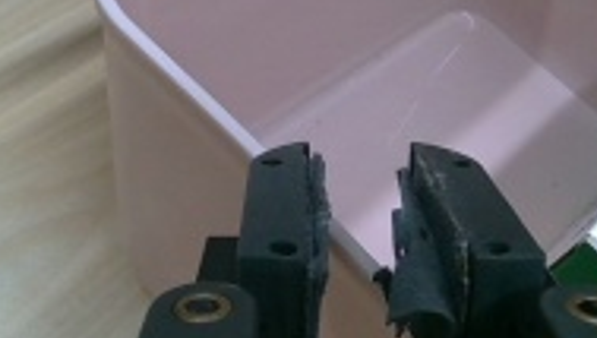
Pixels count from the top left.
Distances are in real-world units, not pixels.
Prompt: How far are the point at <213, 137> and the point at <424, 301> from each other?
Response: 41 millimetres

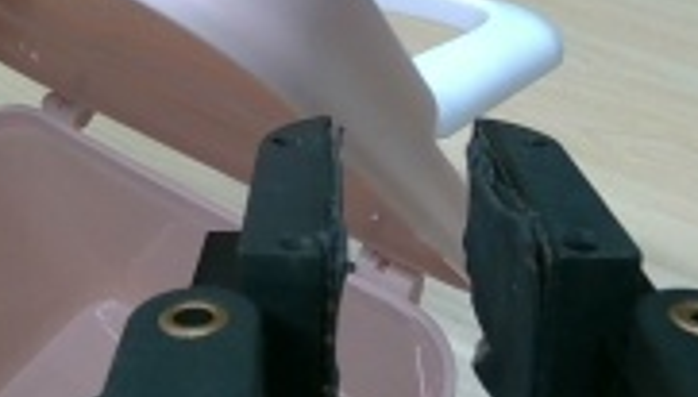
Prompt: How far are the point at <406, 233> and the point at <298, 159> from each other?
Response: 101 millimetres

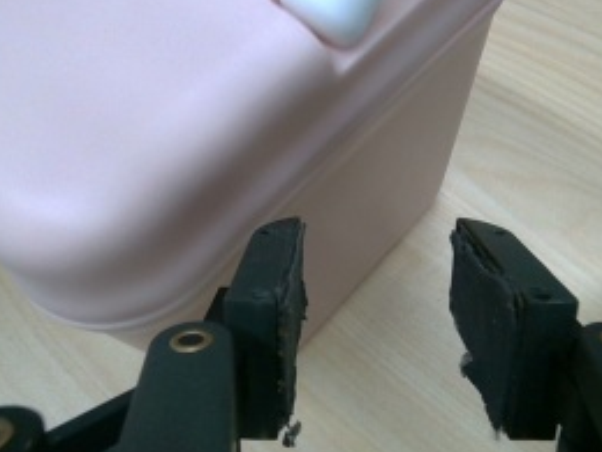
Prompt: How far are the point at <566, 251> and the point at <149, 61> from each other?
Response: 207 millimetres

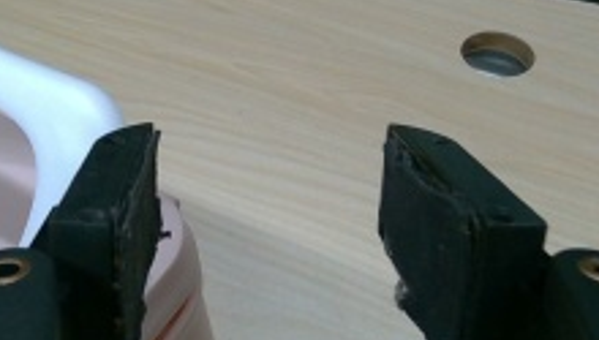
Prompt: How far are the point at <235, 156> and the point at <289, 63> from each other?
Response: 96 millimetres

